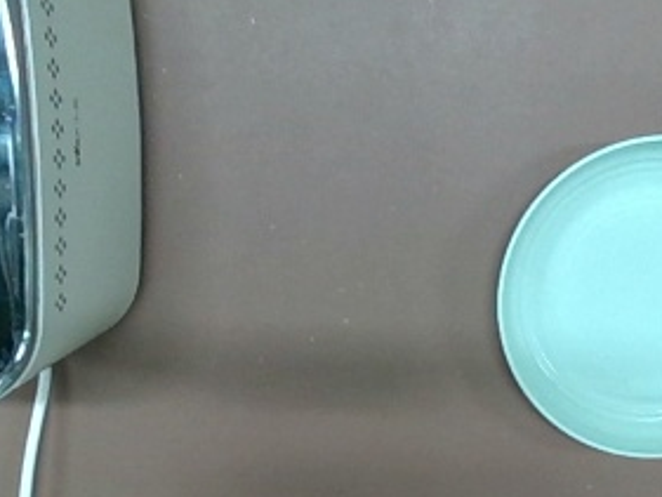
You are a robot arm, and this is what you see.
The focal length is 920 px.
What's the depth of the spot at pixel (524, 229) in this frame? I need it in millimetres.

542 mm

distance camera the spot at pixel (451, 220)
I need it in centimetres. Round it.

56 cm

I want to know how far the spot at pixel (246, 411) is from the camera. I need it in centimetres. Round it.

59 cm

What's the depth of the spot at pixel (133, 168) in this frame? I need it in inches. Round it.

21 in

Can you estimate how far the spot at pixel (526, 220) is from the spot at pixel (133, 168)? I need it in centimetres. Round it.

23 cm

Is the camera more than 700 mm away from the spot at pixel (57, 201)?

nope

